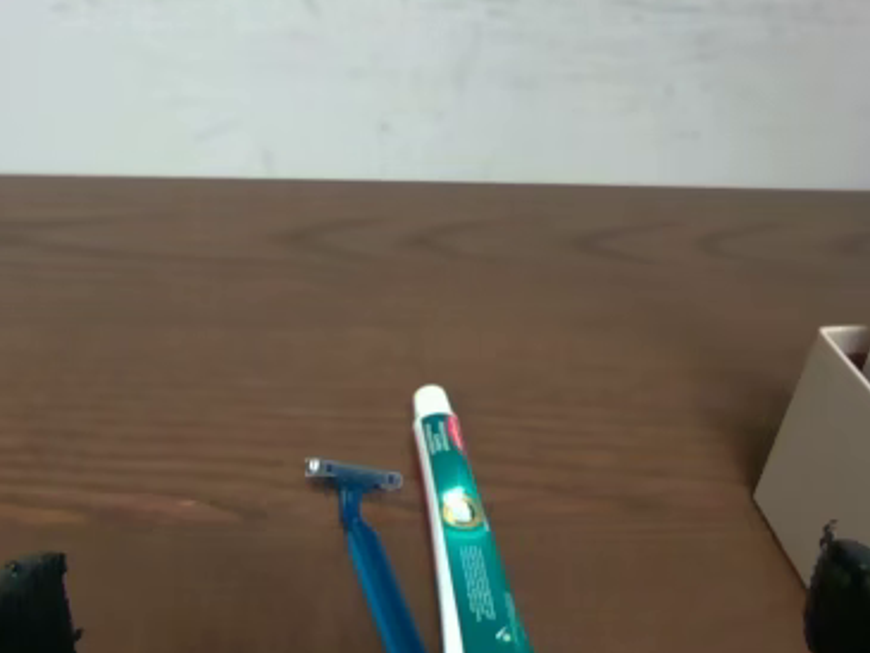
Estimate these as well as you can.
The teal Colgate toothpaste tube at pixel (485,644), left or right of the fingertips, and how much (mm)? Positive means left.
-21
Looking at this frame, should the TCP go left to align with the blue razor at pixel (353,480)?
yes
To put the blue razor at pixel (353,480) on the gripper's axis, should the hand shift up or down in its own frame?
down
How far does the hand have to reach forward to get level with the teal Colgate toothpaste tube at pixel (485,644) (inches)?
4.6
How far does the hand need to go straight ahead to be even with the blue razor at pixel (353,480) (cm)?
19.9
